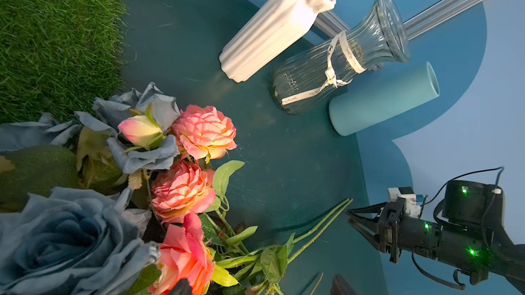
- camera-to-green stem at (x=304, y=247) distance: 39.3 cm
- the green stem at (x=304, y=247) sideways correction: right by 7.6 cm
